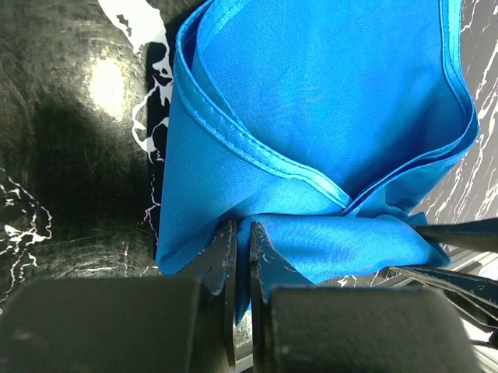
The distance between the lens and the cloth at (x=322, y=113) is seventeen centimetres.
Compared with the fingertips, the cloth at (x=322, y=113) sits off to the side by four centimetres to the right.
